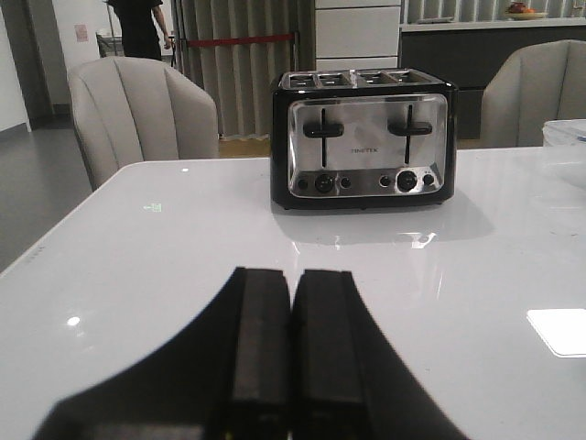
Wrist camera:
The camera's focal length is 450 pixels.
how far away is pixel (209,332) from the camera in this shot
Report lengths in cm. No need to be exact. about 9 cm
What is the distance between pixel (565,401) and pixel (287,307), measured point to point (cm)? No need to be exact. about 32 cm
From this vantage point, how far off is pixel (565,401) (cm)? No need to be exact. about 32 cm
